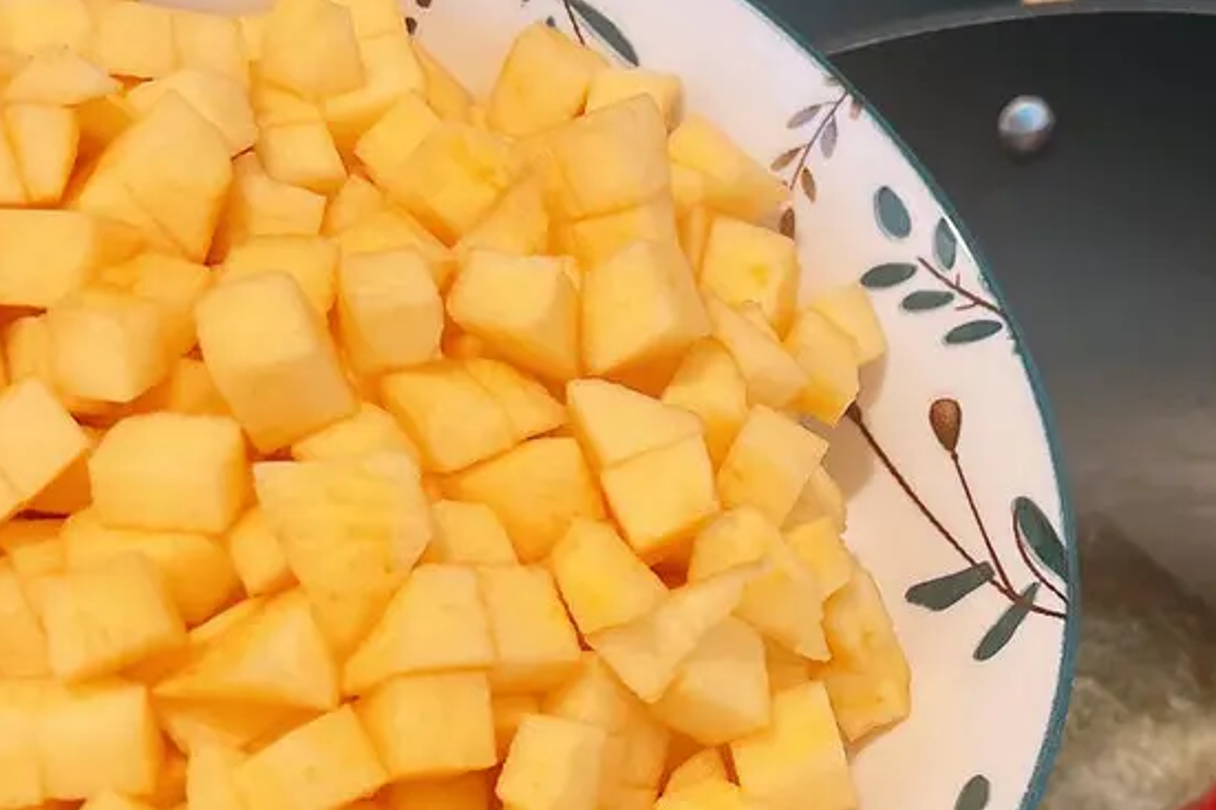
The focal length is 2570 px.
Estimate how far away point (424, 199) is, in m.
0.362
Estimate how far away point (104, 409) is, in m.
0.338
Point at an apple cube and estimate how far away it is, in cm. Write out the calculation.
Position in the image: (272, 358)
Edge pixels: (230, 283), (312, 431)
Apparent size = √((312 − 230)² + (431 − 283)²) = 169 px
Real size ≈ 2.2 cm
Depth = focal length × real size ÷ apparent size = 2570 × 2.2 ÷ 169 = 33.5 cm
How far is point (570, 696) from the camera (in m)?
0.344
